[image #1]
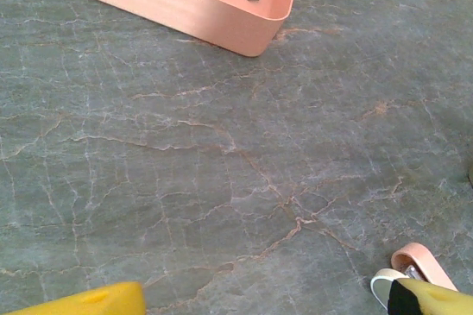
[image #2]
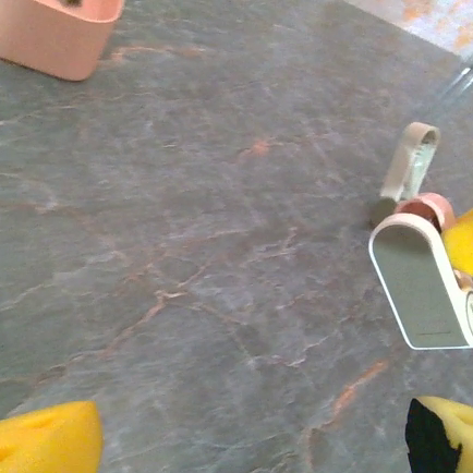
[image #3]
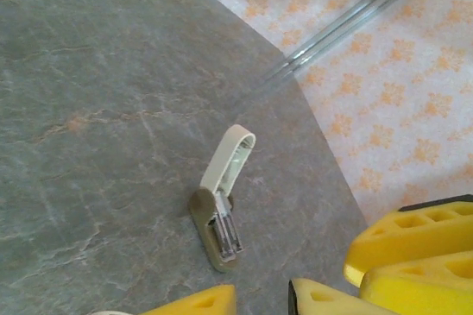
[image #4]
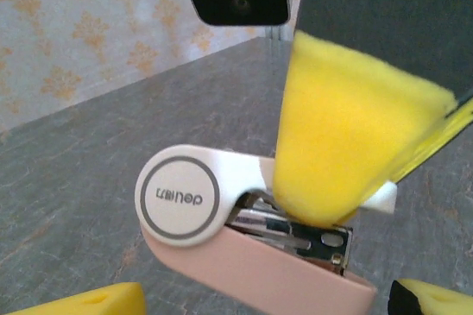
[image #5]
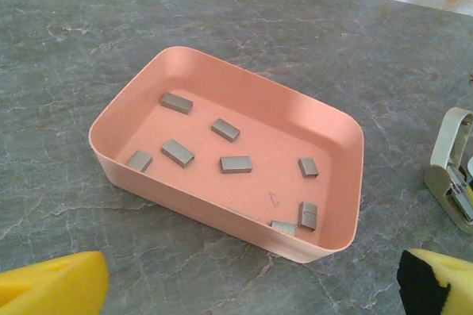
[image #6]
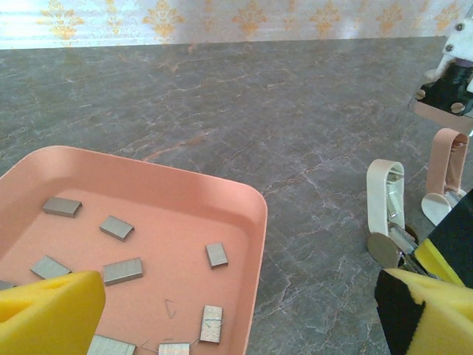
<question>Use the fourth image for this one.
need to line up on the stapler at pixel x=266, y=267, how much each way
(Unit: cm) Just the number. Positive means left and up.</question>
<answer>(+0.0, +1.5)</answer>
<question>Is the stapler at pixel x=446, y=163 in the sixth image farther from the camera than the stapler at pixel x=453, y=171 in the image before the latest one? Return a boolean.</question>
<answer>False</answer>
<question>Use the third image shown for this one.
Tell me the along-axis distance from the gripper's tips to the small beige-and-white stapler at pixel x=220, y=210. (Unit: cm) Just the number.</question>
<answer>15.8</answer>
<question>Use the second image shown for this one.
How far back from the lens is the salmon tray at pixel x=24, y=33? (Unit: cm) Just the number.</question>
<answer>21.9</answer>
